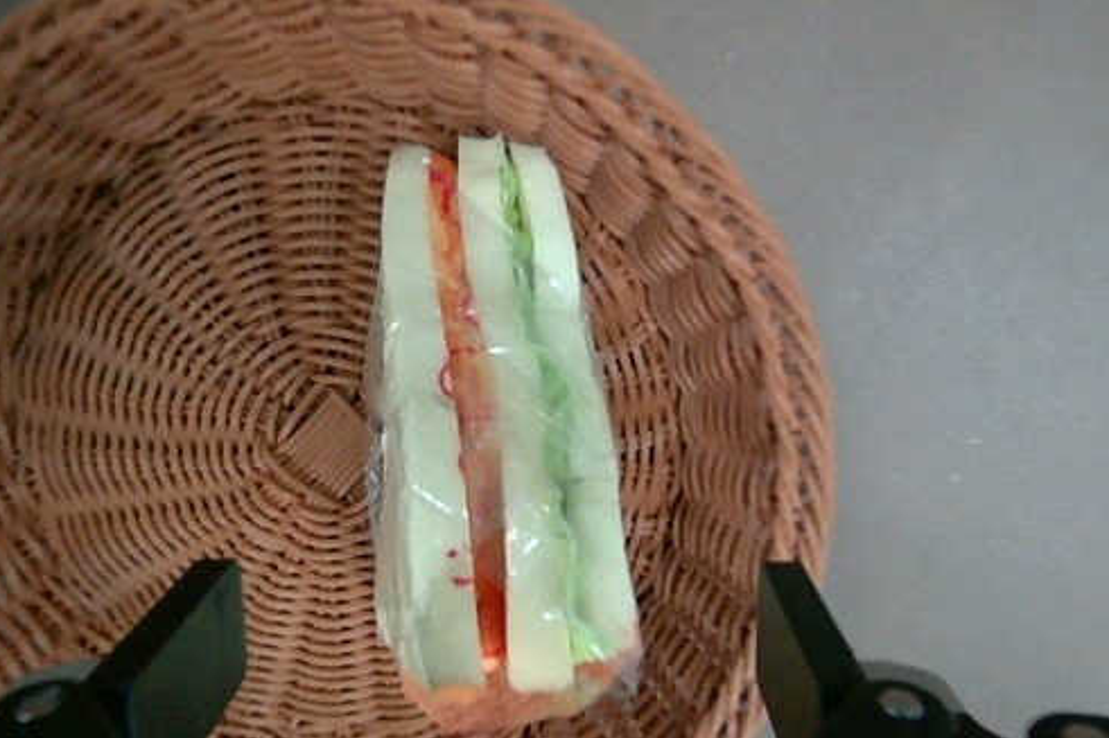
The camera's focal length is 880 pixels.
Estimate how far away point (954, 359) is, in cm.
29.0
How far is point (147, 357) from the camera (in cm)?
28.0
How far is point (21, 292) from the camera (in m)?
0.279
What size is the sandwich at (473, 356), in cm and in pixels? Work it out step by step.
Physical size ≈ 14.4 cm
Endpoints: (448, 156), (521, 725)
Apparent size = √((521 - 448)² + (725 - 156)²) = 574 px
